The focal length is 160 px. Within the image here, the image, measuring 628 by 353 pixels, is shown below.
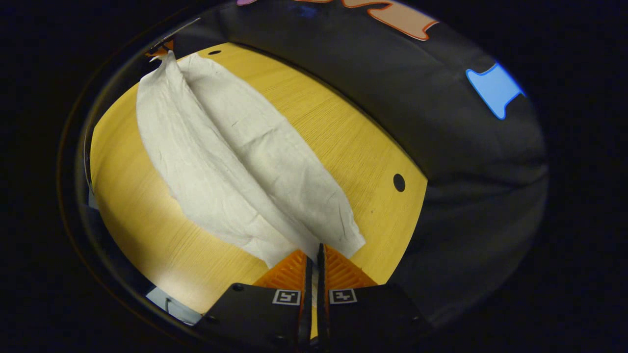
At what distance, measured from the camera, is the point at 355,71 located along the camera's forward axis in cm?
31.0

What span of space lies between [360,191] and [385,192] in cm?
8.0

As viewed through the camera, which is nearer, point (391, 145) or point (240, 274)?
point (240, 274)

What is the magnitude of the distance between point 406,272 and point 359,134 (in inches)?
24.35

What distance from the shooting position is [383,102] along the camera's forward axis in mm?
352

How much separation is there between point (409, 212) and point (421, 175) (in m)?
0.183

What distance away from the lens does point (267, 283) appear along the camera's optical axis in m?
0.080

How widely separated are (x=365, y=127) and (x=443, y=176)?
0.340m

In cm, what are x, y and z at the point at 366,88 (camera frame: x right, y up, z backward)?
(14.1, 28.5, -34.1)

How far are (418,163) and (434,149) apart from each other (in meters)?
0.092

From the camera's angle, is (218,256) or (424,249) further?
(424,249)

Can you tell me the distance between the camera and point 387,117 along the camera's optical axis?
388 millimetres

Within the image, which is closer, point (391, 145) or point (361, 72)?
point (361, 72)

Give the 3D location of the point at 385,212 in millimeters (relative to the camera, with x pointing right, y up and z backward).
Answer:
(167, -84, -337)

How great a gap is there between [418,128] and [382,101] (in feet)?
0.431

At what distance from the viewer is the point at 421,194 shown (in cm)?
42.3

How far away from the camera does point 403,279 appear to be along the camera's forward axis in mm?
438

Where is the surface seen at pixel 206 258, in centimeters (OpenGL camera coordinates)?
(-17.0, -13.9, -17.5)

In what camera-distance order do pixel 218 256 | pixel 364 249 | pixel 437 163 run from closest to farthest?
pixel 218 256
pixel 364 249
pixel 437 163

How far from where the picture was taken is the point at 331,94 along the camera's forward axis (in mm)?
403

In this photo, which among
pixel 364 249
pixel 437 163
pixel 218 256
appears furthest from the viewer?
pixel 437 163

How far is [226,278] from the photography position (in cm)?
17.5

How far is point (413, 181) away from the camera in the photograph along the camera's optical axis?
16.67 inches
